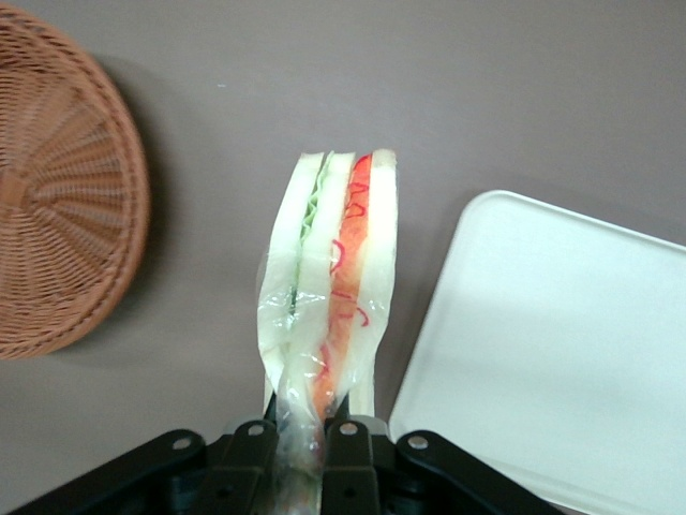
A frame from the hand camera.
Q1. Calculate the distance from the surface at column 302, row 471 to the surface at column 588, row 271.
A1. 34.4 centimeters

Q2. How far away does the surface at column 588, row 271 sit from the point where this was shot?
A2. 37.0 centimeters

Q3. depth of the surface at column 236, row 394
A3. 41.1 centimeters

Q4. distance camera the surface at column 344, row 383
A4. 13.2 centimeters

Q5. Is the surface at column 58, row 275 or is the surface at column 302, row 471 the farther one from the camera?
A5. The surface at column 58, row 275

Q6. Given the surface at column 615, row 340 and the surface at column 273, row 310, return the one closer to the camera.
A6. The surface at column 273, row 310

